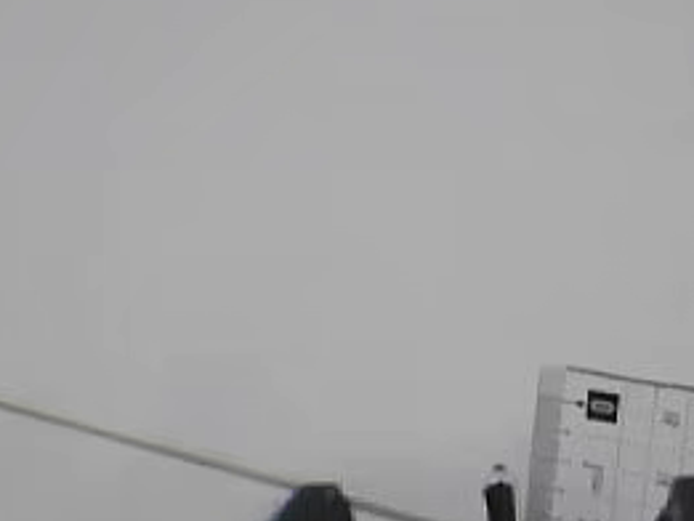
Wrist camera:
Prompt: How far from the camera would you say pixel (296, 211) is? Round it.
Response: About 0.45 m.

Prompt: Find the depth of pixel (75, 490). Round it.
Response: Estimated at 0.37 m.

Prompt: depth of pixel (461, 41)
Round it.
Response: Close to 0.51 m.

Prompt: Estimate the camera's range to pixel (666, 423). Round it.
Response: About 0.19 m.

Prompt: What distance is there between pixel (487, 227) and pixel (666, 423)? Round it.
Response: I'd say 0.24 m.

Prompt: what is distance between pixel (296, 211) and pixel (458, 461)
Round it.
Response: approx 0.12 m

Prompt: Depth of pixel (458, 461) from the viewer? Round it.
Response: I'd say 0.36 m.

